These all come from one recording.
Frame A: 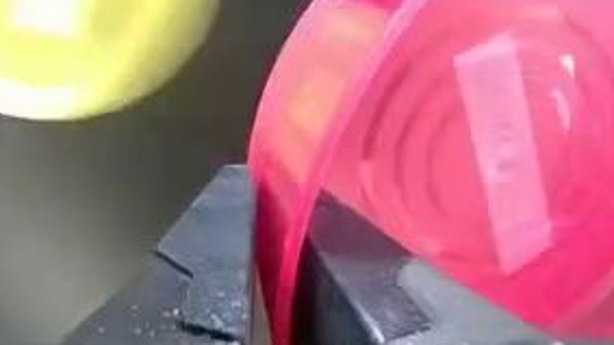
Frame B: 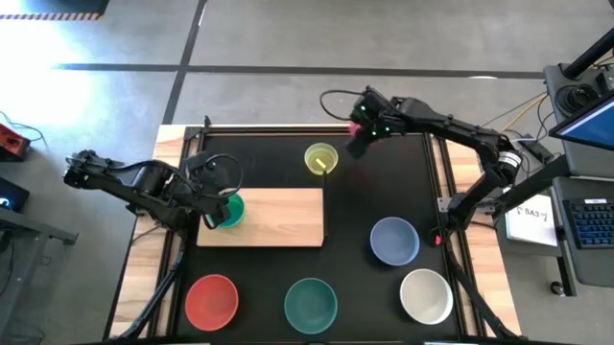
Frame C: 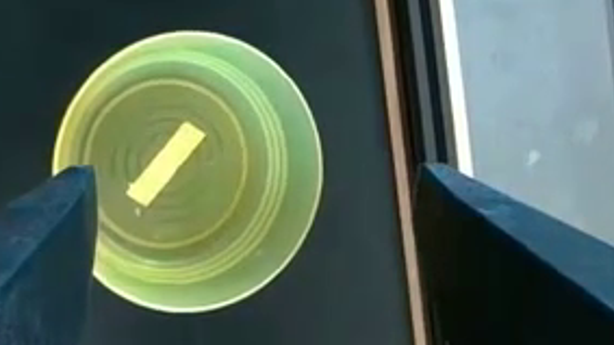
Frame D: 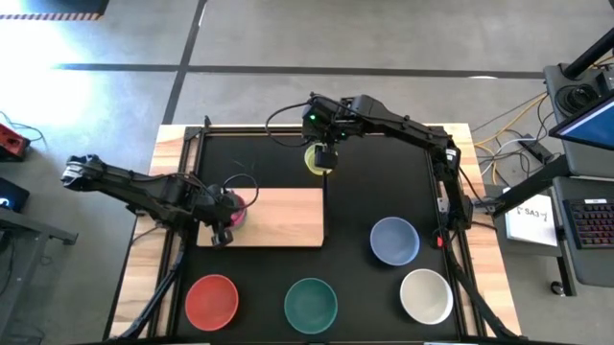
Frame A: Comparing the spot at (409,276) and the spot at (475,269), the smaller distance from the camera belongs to the spot at (409,276).
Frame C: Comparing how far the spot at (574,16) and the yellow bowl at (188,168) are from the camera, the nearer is the yellow bowl at (188,168).
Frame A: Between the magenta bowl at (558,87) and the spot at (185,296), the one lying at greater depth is the magenta bowl at (558,87).
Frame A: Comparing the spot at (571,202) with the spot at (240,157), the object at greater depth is the spot at (240,157).
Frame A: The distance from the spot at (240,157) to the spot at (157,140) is 0.033 m.
